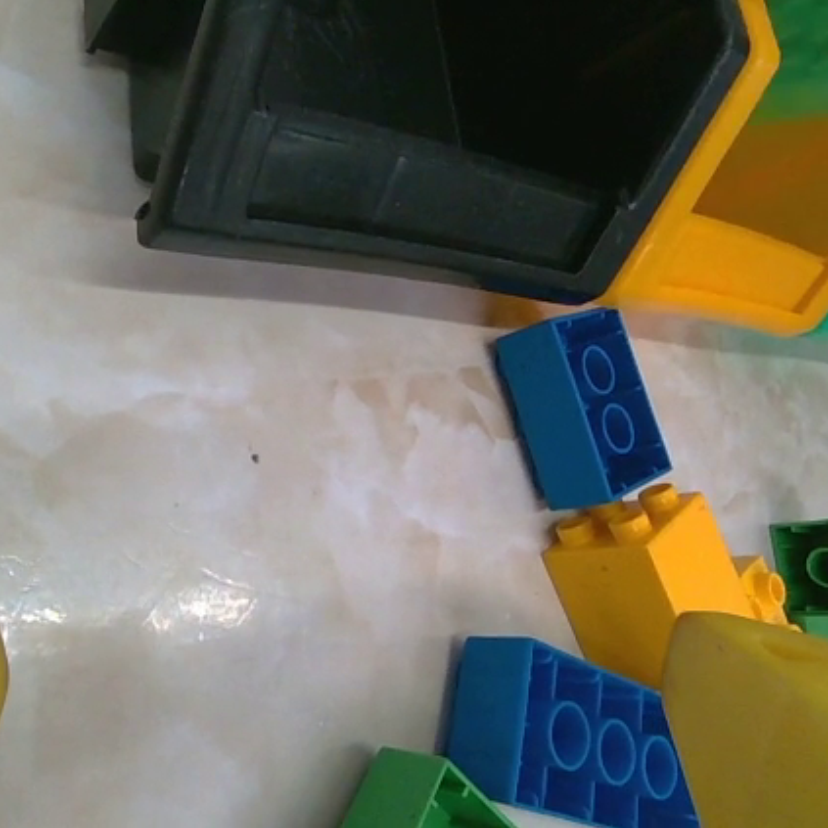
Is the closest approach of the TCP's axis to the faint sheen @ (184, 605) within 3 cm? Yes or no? No.
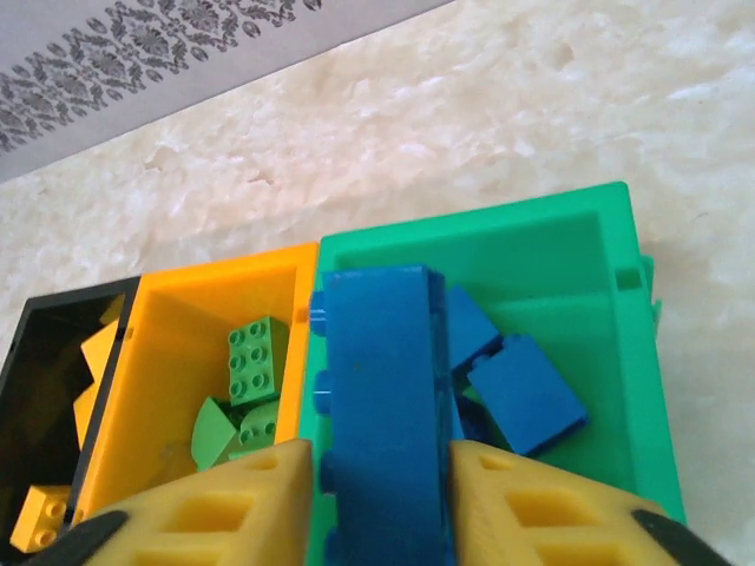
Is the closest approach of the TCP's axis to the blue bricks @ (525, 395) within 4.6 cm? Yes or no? No.
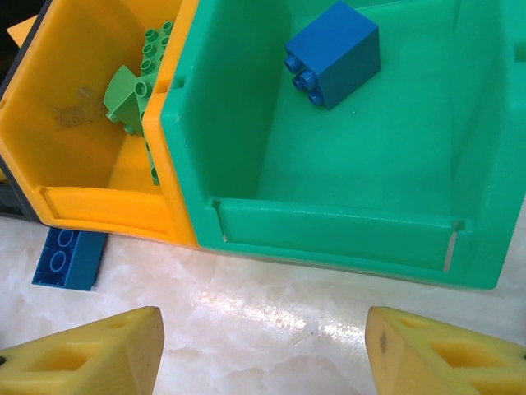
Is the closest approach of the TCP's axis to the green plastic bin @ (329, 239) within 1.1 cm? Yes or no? No.
